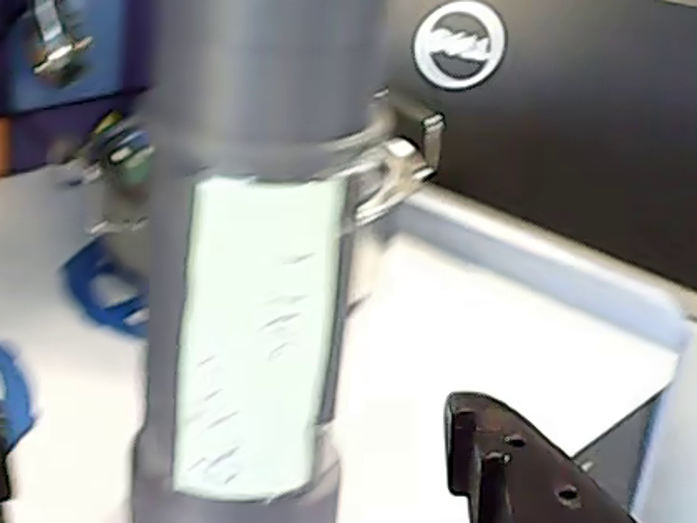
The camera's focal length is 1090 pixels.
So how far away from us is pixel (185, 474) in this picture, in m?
Pixel (185, 474) appears at a camera distance of 0.214 m.
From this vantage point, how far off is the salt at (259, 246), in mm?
In this image, the depth of the salt at (259, 246) is roughly 188 mm.
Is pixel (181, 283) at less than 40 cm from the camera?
Yes.
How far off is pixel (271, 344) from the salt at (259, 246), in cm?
The segment joining the salt at (259, 246) and pixel (271, 344) has a length of 2.0 cm.
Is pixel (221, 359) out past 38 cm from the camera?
No.
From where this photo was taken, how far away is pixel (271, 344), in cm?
The camera sees pixel (271, 344) at a depth of 19.8 cm.
